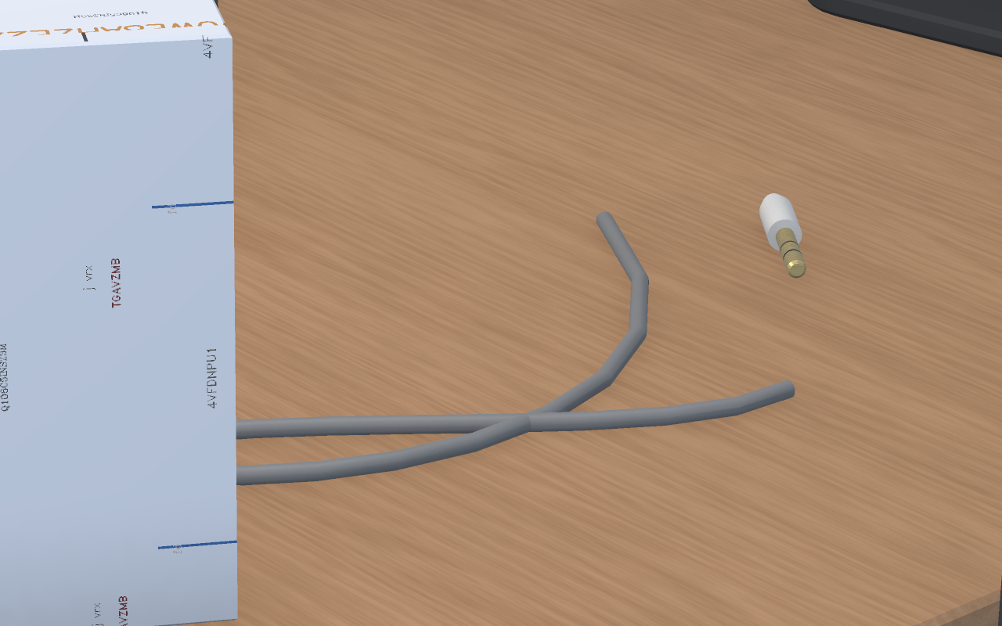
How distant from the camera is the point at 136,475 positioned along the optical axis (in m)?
1.016

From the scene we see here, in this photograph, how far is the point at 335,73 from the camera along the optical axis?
1.442 meters

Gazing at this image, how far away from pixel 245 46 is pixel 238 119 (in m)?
0.079

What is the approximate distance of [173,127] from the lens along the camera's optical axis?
98.1cm

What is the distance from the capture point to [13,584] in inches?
40.16

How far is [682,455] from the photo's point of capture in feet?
3.741

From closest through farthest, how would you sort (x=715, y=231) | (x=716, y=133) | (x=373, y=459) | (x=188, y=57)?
(x=188, y=57) < (x=373, y=459) < (x=715, y=231) < (x=716, y=133)

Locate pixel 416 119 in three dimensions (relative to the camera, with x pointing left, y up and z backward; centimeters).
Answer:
(3.0, 6.9, -139.8)

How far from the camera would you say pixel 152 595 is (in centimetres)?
103.0

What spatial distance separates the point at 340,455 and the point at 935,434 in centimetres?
17.7

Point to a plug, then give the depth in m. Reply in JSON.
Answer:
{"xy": [783, 232], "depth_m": 1.281}

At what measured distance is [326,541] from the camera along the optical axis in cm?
108.4

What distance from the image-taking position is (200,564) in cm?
103.0

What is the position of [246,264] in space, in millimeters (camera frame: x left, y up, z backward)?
(83, 16, -1270)

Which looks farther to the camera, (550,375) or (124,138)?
(550,375)

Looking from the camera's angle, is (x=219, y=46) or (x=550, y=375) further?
(x=550, y=375)

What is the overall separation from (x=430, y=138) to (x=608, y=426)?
0.252 metres

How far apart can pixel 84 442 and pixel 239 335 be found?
8.27 inches
